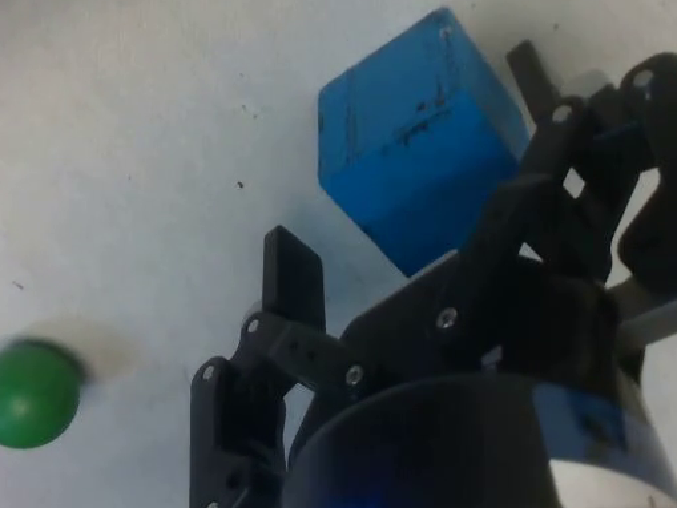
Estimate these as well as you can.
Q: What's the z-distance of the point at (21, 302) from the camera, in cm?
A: 32.9 cm
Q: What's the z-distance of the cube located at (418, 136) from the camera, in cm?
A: 21.8 cm
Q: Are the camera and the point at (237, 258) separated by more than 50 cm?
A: No
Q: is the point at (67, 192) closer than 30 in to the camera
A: Yes
